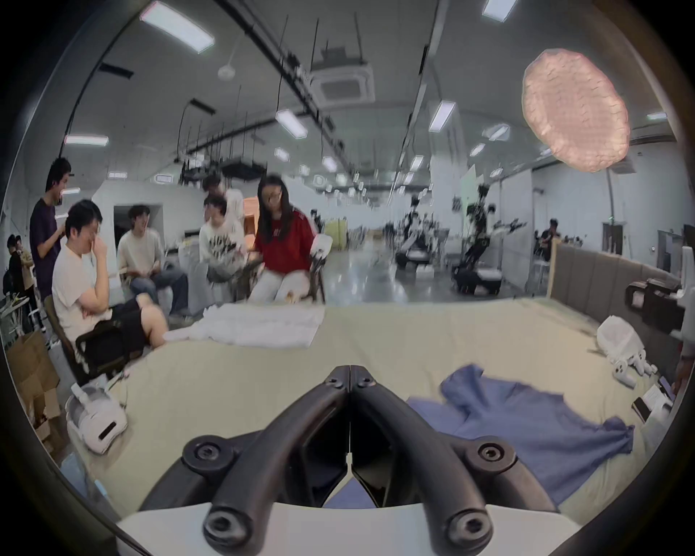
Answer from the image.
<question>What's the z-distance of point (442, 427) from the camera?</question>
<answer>approx. 31.5 cm</answer>
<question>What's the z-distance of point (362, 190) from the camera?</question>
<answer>approx. 698.3 cm</answer>
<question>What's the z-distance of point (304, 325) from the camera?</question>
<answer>approx. 81.6 cm</answer>
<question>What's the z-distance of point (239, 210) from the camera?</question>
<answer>approx. 186.6 cm</answer>
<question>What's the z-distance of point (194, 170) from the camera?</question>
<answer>approx. 512.1 cm</answer>
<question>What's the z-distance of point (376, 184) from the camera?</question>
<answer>approx. 683.0 cm</answer>
